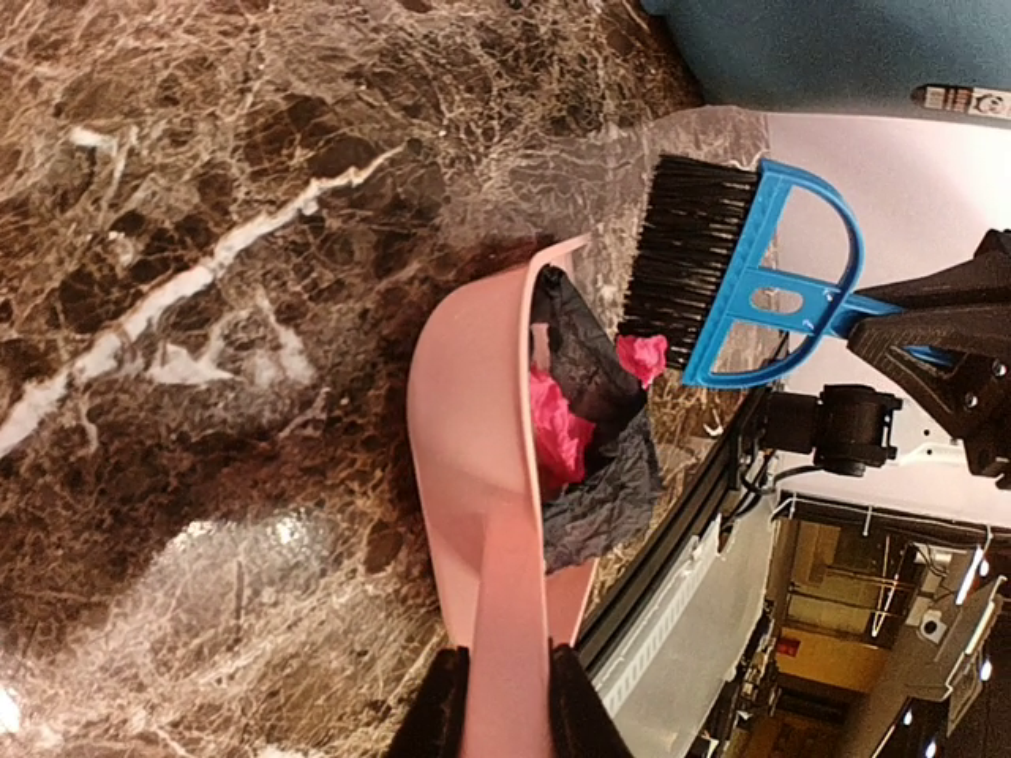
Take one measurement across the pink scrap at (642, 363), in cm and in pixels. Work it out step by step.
Real size ≈ 1.7 cm
Endpoints: (642, 338), (642, 384)
Size in pixels = 384 - 338 = 46 px
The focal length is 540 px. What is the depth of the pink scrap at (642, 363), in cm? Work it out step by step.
Distance from the camera = focal length * real size / size in pixels = 540 * 1.7 / 46 = 20.0 cm
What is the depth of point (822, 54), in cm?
21.9
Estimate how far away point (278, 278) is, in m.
0.124
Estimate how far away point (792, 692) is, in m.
3.199
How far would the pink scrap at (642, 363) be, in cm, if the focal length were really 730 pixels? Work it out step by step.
Distance from the camera = focal length * real size / size in pixels = 730 * 1.7 / 46 = 27.0 cm
